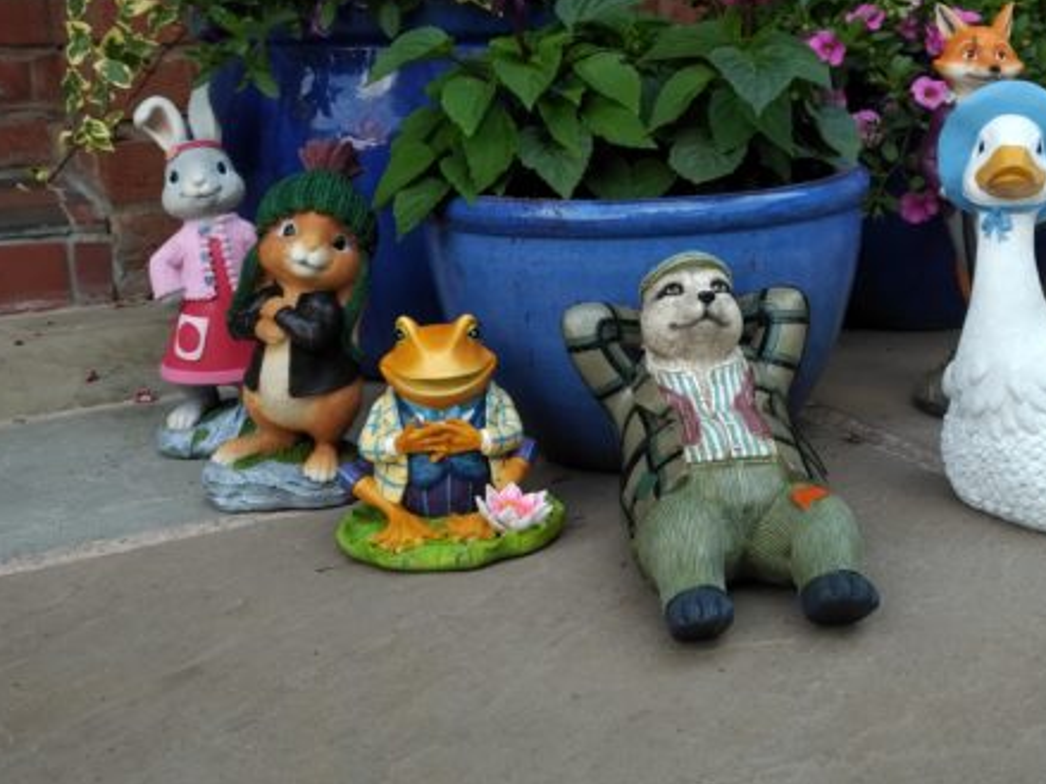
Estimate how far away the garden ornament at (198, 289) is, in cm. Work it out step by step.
Edge pixels: (154, 94), (186, 440)
True size ~ 24.7 cm
Apparent size = sqrt((186 - 154)**2 + (440 - 94)**2) = 347 px
Focal length ~ 1270 px
Depth = focal length * true size / apparent size = 1270 * 24.7 / 347 = 90.4 cm
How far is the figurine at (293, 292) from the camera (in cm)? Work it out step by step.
Edge pixels: (340, 140), (306, 478)
True size ~ 21.8 cm
Apparent size = sqrt((340 - 306)**2 + (478 - 140)**2) = 340 px
Depth = focal length * true size / apparent size = 1270 * 21.8 / 340 = 81.4 cm
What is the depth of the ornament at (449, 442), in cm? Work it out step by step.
Edge pixels: (457, 318), (456, 571)
True size ~ 14.6 cm
Apparent size = sqrt((457 - 456)**2 + (571 - 318)**2) = 253 px
Depth = focal length * true size / apparent size = 1270 * 14.6 / 253 = 73.3 cm
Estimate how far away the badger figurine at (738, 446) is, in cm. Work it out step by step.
Edge pixels: (721, 261), (809, 621)
True size ~ 20.1 cm
Apparent size = sqrt((809 - 721)**2 + (621 - 261)**2) = 371 px
Depth = focal length * true size / apparent size = 1270 * 20.1 / 371 = 68.8 cm
